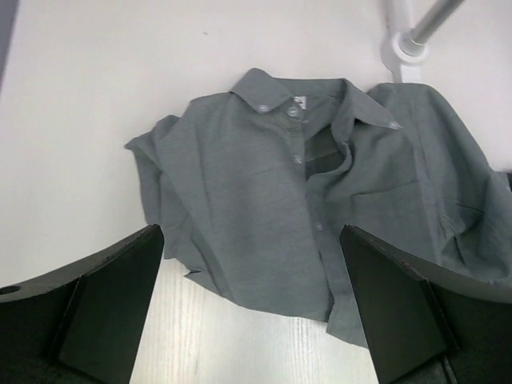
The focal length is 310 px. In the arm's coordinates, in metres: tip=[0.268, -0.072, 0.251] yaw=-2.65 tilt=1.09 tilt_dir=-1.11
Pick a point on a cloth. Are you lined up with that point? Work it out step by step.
Cloth: at (254, 180)
Spot straight below the gripper: (243, 251)
Offset right in the image ≈ 0.010 m
Offset up in the image ≈ 0.076 m
Image right, in the arm's axes = (cos(yaw), sin(yaw)) = (cos(-2.65), sin(-2.65)) = (-0.882, -0.472)
Image up, in the arm's axes = (-sin(yaw), cos(yaw)) = (0.472, -0.882)
Move = offset right · image right + offset up · image up = 0.010 · (-0.882, -0.472) + 0.076 · (0.472, -0.882) = (0.027, -0.072) m
New position = tip + move = (0.268, -0.072) + (0.027, -0.072) = (0.295, -0.144) m
Distance to move = √(0.027² + (-0.072)²) = 0.077 m
Lined up (within 0.02 m)? 0.077 ≥ 0.02, so no
